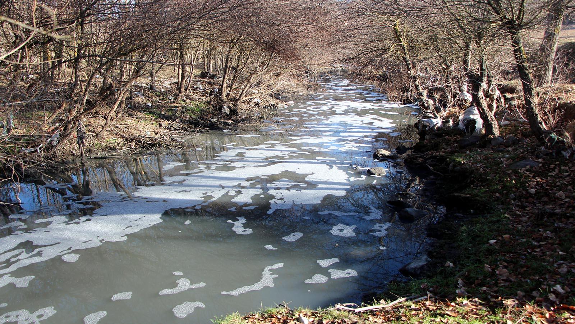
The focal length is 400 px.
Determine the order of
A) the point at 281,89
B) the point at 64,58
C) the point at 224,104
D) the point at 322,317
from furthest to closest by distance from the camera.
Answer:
the point at 281,89 → the point at 224,104 → the point at 64,58 → the point at 322,317

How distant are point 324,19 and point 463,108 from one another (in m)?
7.09

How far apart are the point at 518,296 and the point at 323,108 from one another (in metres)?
18.4

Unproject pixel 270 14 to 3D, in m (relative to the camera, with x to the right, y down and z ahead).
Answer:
(-0.59, -5.11, 13.97)

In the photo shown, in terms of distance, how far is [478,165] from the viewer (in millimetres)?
9391

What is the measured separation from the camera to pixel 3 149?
902 cm

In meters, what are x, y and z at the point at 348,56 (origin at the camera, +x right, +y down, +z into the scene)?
(2.52, -4.34, 16.62)

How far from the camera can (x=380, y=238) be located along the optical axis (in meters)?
7.04

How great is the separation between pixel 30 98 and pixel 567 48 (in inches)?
809

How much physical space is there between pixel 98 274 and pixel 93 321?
3.79 ft

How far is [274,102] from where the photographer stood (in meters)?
23.3

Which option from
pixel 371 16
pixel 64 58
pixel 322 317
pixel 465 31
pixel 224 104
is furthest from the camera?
pixel 224 104

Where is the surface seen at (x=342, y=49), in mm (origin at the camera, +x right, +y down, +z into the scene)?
(2523, -5137, 18406)

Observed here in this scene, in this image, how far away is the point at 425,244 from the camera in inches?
267

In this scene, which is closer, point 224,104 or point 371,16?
point 371,16

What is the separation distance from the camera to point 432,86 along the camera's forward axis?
13.5 m

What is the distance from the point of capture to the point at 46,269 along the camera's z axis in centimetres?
606

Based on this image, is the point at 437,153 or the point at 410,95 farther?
the point at 410,95

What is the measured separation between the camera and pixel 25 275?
19.4 ft

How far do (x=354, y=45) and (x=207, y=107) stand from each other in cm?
734

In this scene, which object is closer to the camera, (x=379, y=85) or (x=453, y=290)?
(x=453, y=290)

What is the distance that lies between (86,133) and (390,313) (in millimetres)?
10914

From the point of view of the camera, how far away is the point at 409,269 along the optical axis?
587 cm
